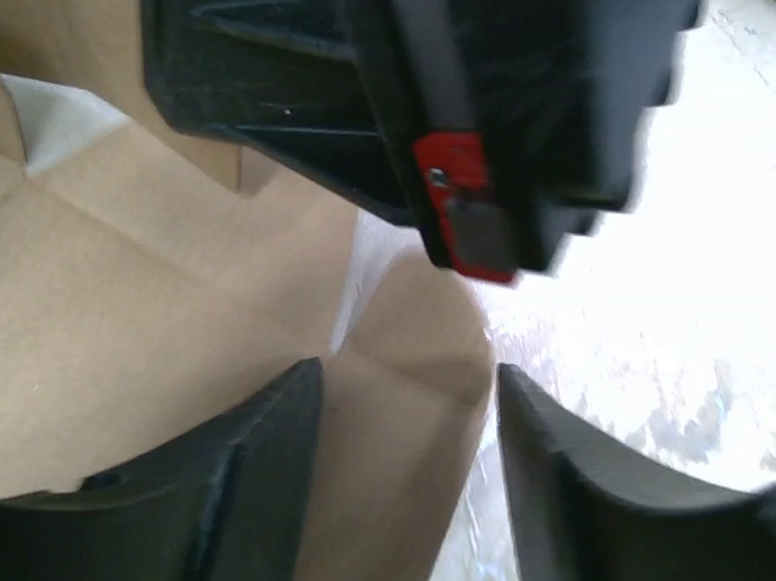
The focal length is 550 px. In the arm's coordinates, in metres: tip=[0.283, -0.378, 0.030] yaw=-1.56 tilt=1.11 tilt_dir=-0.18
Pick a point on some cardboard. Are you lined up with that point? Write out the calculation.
Cardboard: pixel (151, 293)
Where the gripper would land if it went straight down: (389, 379)
Offset right in the picture ≈ -0.067 m
Offset up in the picture ≈ 0.020 m
Picture right, in the arm's axes = (cos(yaw), sin(yaw)) = (cos(-1.56), sin(-1.56)) = (0.011, -1.000)
Picture up, in the arm's axes = (-sin(yaw), cos(yaw)) = (1.000, 0.011)
Move = offset right × picture right + offset up × picture up = -0.067 × (0.011, -1.000) + 0.020 × (1.000, 0.011) = (0.019, 0.067) m
Target = tip + move = (0.283, -0.378) + (0.019, 0.067) = (0.302, -0.311) m
Length of the move = √(0.019² + 0.067²) = 0.070 m
Lined up (within 0.02 m)? 0.070 ≥ 0.02, so no
